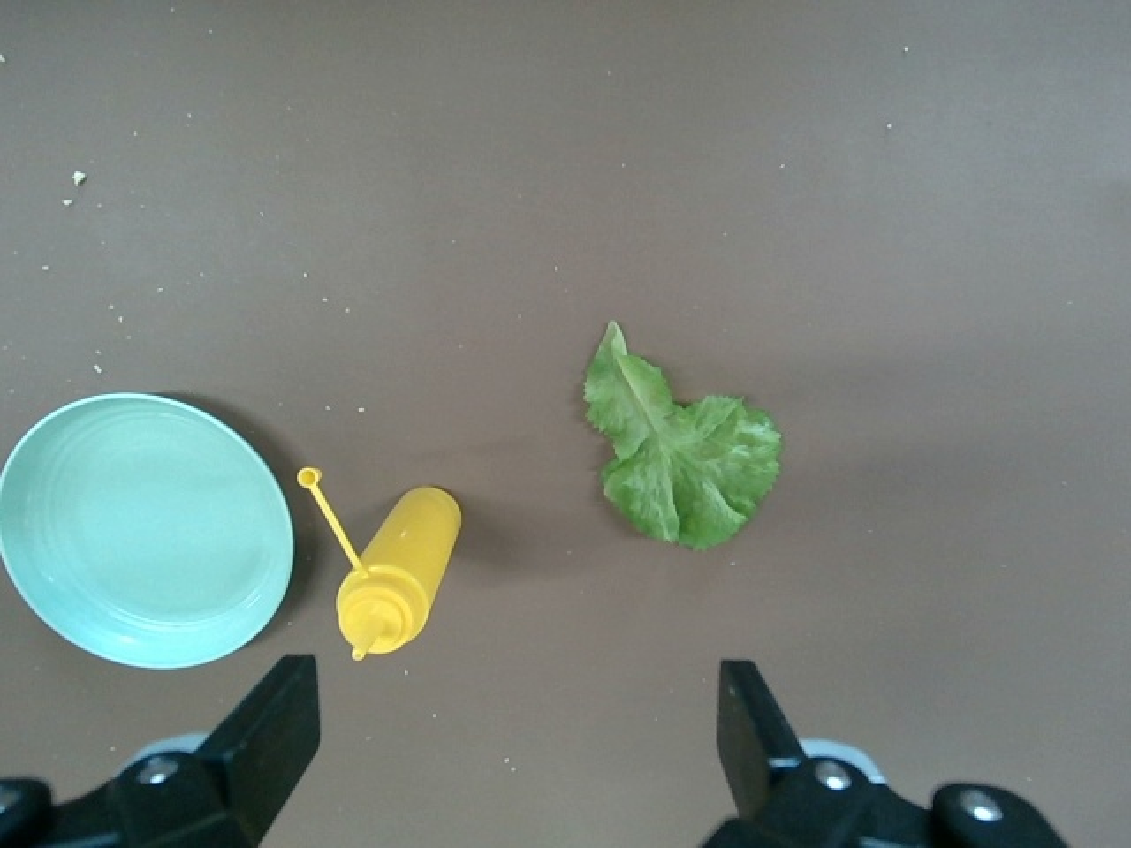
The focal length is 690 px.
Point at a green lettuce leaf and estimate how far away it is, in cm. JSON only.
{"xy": [693, 469], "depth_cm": 47.3}
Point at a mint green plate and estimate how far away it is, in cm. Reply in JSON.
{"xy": [147, 539], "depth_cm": 48.1}
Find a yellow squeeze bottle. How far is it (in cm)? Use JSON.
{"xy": [391, 587], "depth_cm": 34.1}
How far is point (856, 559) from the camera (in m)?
0.50
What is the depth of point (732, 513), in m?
0.48
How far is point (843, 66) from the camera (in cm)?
42.9
